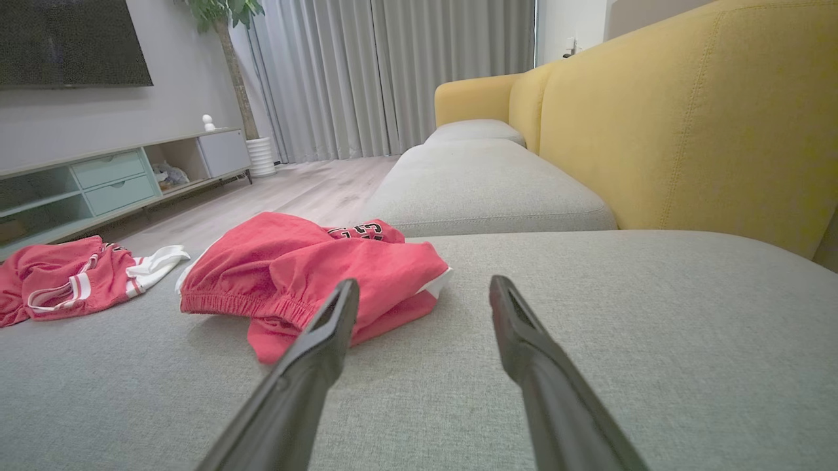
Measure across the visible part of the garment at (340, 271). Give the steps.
True span ≈ 22.9 cm
Opposite edges: (181, 307), (434, 250)
Apparent span = sqrt((434 - 181)^2 + (307 - 250)^2) = 259 px
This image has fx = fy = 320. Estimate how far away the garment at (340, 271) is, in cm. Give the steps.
Distance = focal length * true span / apparent span = 320 * 22.9 / 259 = 28.3 cm
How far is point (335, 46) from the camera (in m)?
3.377
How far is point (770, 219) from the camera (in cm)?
51.6
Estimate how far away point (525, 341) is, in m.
0.080
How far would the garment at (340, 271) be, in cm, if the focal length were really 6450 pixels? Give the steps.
Distance = focal length * true span / apparent span = 6450 * 22.9 / 259 = 570.3 cm
